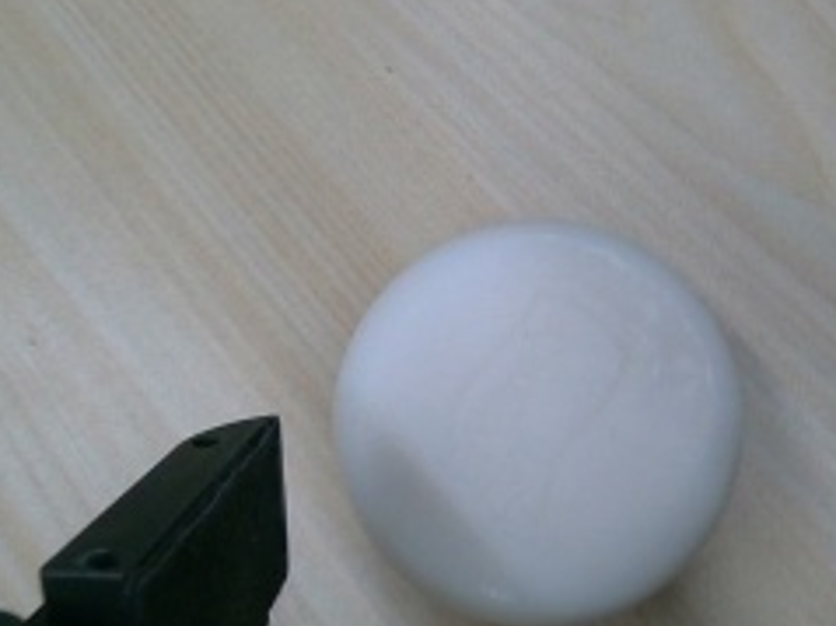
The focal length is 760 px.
<question>Grasp planning: width of the round white soap seen at (536,407) (centimeters)? A rough figure will do. Just the number.</question>
<answer>6</answer>
<question>Give me the range from the camera to the round white soap seen at (536,407). Use centimeters. A rough figure will do. Just the number.</question>
<answer>11</answer>
